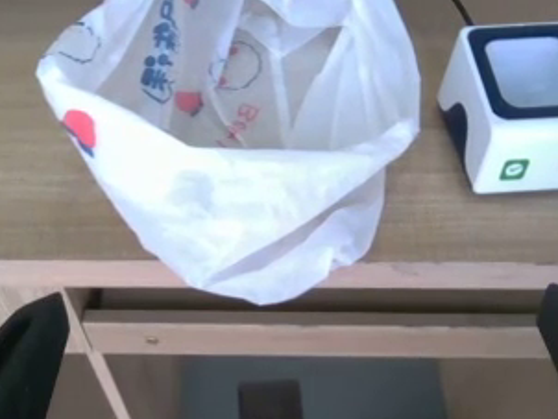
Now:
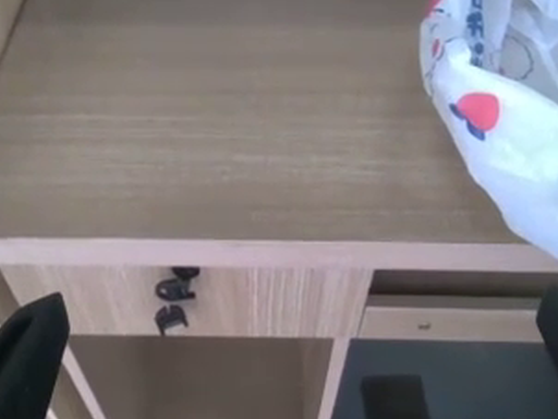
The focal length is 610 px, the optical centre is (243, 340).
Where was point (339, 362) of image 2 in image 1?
[107, 377]
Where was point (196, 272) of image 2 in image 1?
out of view
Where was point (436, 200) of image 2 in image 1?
[107, 215]
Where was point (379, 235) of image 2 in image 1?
[34, 252]
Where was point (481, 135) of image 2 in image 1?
[90, 152]
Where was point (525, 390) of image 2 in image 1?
[403, 394]
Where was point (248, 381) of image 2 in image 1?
hidden
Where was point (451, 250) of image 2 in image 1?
[108, 266]
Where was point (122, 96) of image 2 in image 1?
out of view
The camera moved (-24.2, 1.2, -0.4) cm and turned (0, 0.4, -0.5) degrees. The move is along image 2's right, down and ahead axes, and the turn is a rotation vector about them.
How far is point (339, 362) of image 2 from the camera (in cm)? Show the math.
Same point in image 1: (107, 377)
Lens distortion: small
Without the rotation = (107, 377) rotated by (0, -0.4, 0.5) degrees = (102, 376)
Shift in x = 102 - 339 = -237 px
Pixels from centre = 102 - 243 = -141 px
Depth = (focal length · move right - pixels from centre · move ahead) / shift = (610 · (-24.2) - (-141) · (-0.4)) / (-237) = (-14762 - 56.4) / (-237) = -14818.4 / (-237) = 62.5 cm
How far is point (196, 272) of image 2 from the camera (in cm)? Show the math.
Same point in image 1: out of view, so can't triangulate
Estimated depth ≈ 47.0 cm
